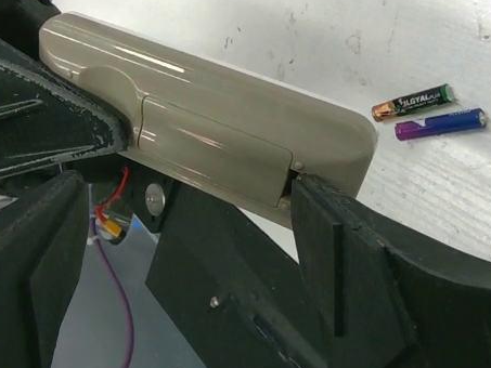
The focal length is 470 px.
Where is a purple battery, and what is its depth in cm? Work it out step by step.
Pixel: (462, 120)
Opposite edges: (394, 131), (484, 117)
Span in pixels = √((484 - 394)² + (131 - 117)²) = 91 px
Actual span ≈ 4.4 cm
Depth = focal length × actual span / span in pixels = 470 × 4.4 / 91 = 22.7 cm
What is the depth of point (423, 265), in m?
0.074
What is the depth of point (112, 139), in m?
0.171
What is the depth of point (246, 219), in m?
0.353
